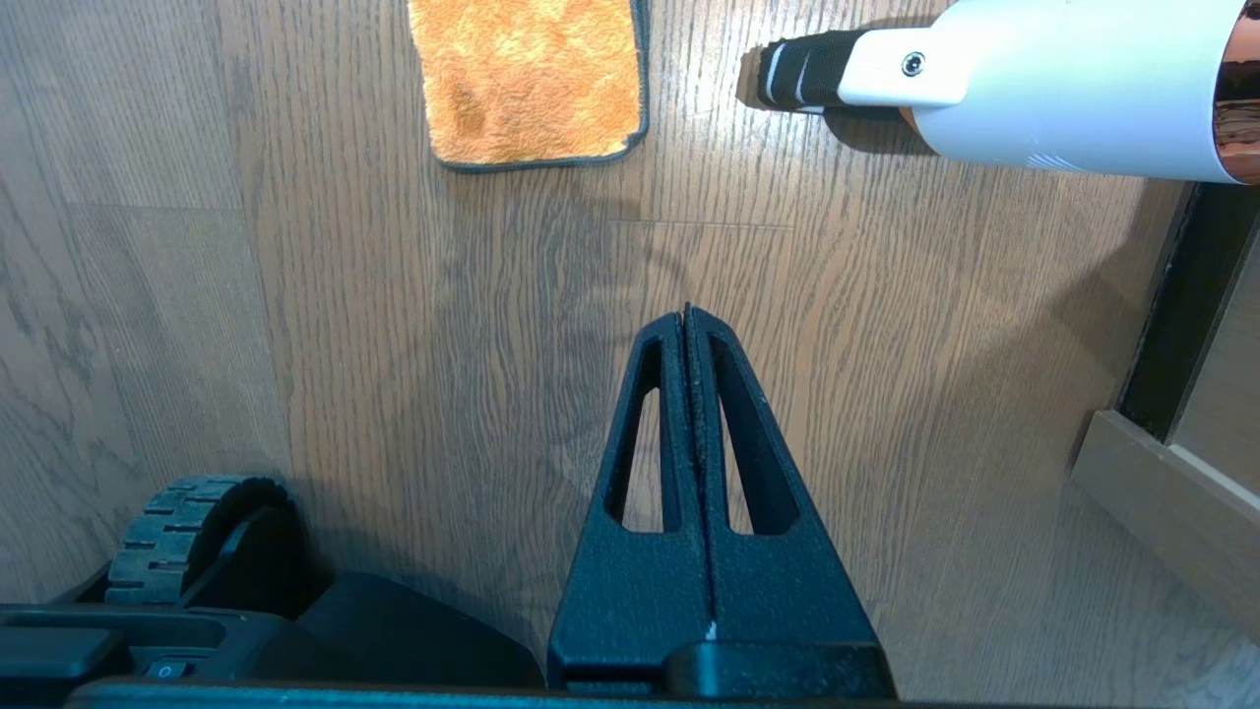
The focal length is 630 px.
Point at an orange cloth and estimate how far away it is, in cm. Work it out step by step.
Position in the image: (527, 60)
Endpoints: (423, 82), (640, 82)
Apparent span = 640 − 423 = 217 px
Actual span ≈ 13.7 cm
Distance = focal length × actual span / apparent span = 630 × 13.7 / 217 = 39.8 cm
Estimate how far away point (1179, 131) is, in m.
0.20
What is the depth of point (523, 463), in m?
0.50
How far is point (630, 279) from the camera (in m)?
0.44
